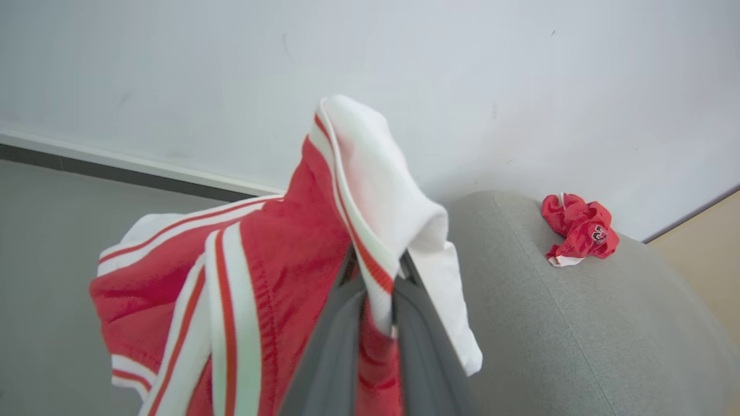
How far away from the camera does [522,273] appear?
49.1 centimetres

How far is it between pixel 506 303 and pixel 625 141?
2.128 ft

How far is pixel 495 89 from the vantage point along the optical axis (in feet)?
1.825

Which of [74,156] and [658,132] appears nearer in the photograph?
[74,156]

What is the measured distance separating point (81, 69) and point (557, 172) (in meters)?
1.048

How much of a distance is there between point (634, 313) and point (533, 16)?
1.788ft

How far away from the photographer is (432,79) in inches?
20.37

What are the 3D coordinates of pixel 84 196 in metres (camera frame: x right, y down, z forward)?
(-0.516, -0.043, 0.490)

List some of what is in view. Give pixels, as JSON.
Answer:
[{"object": "garment", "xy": [277, 248]}]

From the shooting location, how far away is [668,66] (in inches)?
22.99

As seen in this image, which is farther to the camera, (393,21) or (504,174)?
(504,174)

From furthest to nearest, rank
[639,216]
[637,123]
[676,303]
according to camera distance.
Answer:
1. [639,216]
2. [637,123]
3. [676,303]

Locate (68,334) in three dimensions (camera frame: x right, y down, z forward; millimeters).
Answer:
(-421, 160, 371)

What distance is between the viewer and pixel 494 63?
0.516m

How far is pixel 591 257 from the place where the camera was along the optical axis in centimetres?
55.1

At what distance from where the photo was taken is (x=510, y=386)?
44.7 cm

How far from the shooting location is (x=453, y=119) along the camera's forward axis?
0.593m

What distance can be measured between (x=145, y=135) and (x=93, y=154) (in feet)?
0.322
